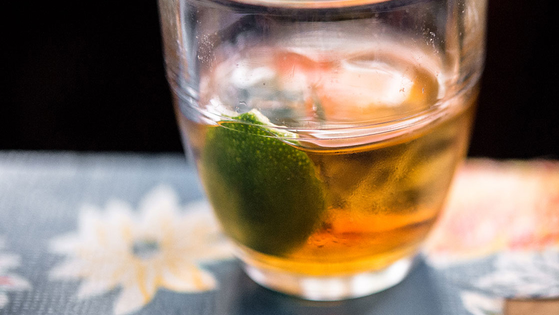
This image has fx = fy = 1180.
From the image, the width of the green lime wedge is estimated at 3.3 centimeters.
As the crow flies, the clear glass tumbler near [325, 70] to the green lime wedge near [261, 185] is 3.3 centimeters.
